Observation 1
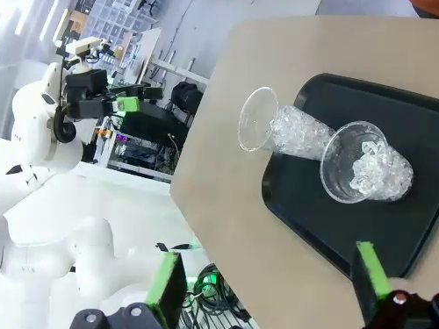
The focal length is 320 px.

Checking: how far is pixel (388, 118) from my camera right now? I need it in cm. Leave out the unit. 42.4
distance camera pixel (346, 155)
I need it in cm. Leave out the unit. 36.8
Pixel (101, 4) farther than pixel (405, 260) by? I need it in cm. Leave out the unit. 406.7
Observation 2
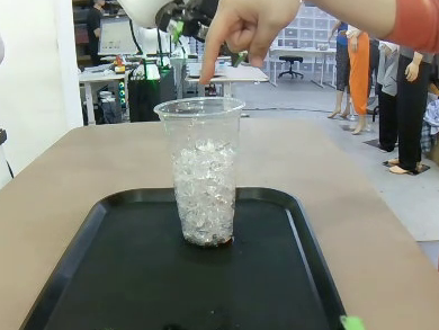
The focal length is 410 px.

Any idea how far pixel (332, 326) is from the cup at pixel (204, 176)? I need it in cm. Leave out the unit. 18.4
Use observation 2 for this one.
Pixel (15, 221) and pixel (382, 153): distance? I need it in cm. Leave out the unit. 344.2
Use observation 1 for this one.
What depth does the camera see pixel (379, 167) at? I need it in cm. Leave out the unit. 32.4
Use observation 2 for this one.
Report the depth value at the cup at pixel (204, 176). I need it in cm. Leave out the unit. 39.2
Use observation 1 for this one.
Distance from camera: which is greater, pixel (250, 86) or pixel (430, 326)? pixel (250, 86)
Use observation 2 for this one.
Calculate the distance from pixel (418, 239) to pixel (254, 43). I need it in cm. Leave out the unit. 206.9
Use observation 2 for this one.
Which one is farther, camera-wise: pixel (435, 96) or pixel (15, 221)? pixel (435, 96)
